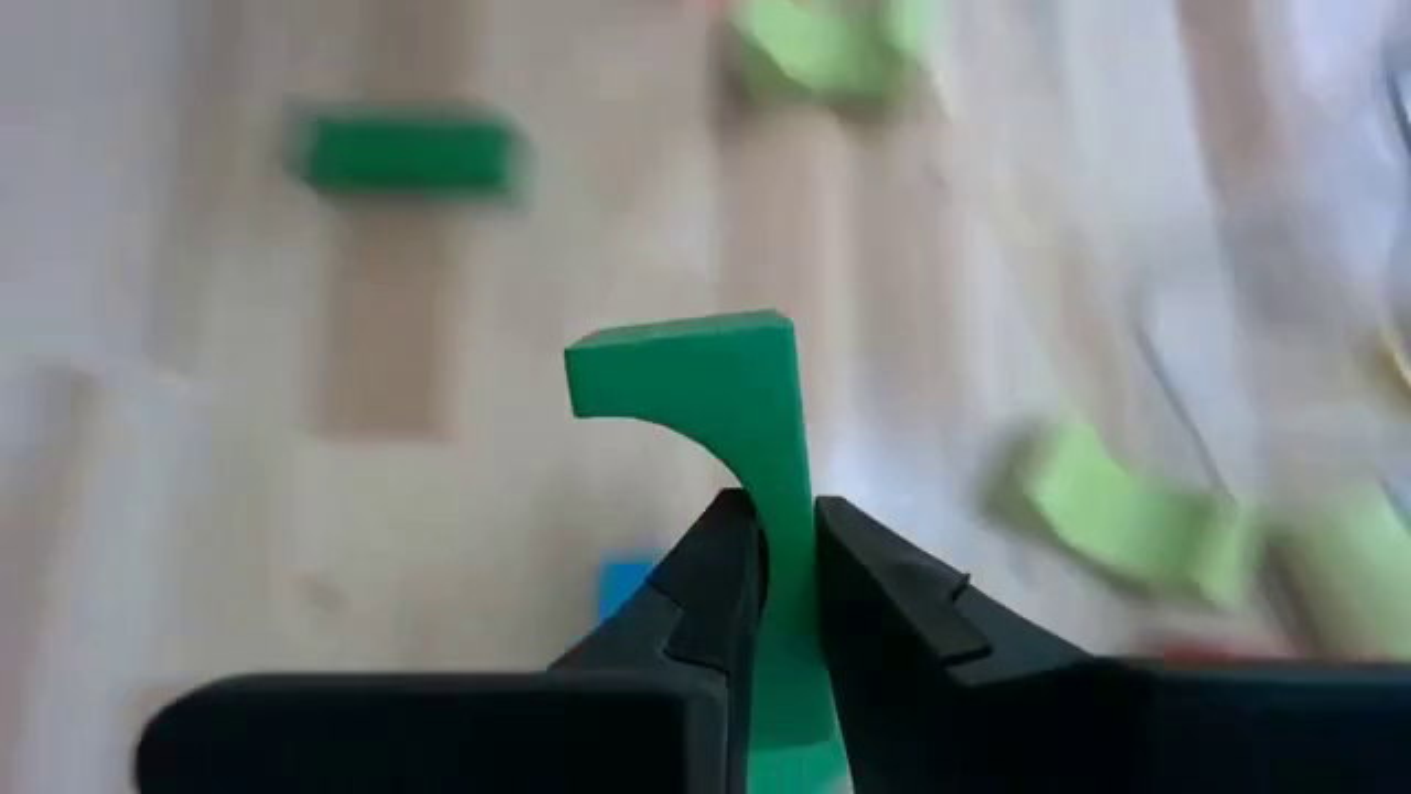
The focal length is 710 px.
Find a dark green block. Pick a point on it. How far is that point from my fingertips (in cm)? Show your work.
Where the fingertips would meet: at (785, 523), depth ≈ 10.9 cm
Dark green block: at (375, 151), depth ≈ 23.8 cm
Ahead = object depth − fingertip depth = 23.8 − 10.9 = 12.9 cm
Right of the fingertips ≈ -12.6 cm
Down from the fingertips ≈ -10.3 cm
Total distance = √(ahead² + right² + down²) = √(12.9² + (-12.6)² + (-10.3)²) = 20.8 cm
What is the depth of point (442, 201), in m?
0.249
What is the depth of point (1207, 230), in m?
0.246
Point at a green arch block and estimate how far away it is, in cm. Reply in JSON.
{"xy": [697, 376], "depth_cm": 9.2}
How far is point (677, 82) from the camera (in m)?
0.260
